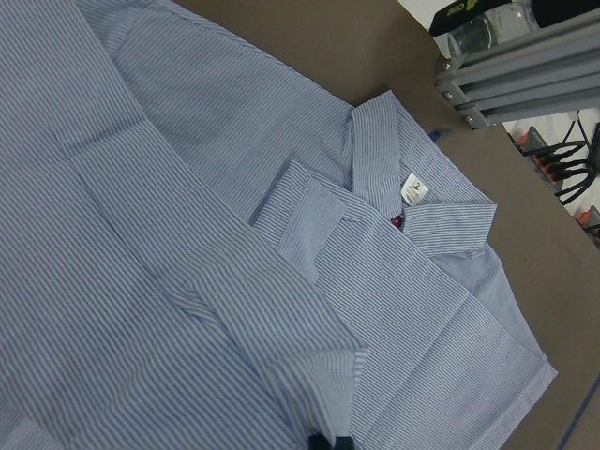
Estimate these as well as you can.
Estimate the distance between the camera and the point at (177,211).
roughly 272 mm
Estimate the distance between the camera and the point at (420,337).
roughly 425 mm
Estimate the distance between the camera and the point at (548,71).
roughly 315 mm
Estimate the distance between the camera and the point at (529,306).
roughly 485 mm
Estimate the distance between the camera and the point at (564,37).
roughly 291 mm
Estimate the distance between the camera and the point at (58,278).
roughly 254 mm
